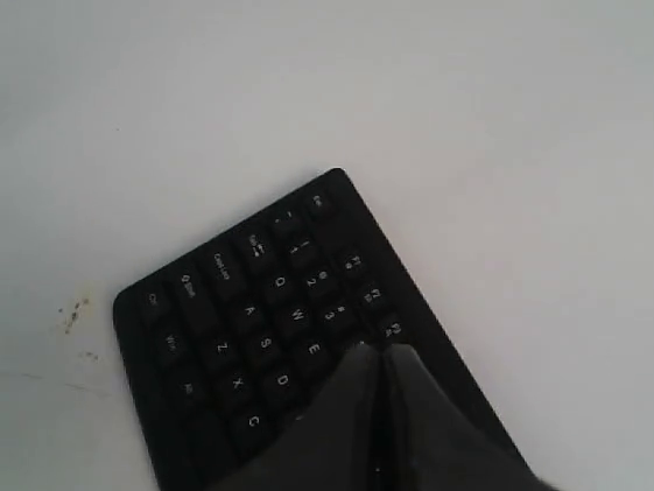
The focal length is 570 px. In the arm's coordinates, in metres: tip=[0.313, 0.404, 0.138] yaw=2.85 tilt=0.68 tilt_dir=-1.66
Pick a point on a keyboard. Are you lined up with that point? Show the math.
Keyboard: pixel (234, 332)
Spot straight below the gripper: (422, 431)
Offset right in the image: about -0.086 m
Offset up in the image: about 0.043 m
Image right, in the arm's axes = (cos(yaw), sin(yaw)) = (cos(2.85), sin(2.85)) = (-0.958, 0.287)
Image up, in the arm's axes = (-sin(yaw), cos(yaw)) = (-0.287, -0.958)
Move = offset right * image right + offset up * image up = -0.086 * (-0.958, 0.287) + 0.043 * (-0.287, -0.958) = (0.070, -0.066) m
New position = tip + move = (0.313, 0.404) + (0.070, -0.066) = (0.383, 0.338) m
Length of the move = sqrt(0.070^2 + (-0.066)^2) = 0.096 m
Lined up (within 0.02 m)? 0.096 >= 0.02, so no
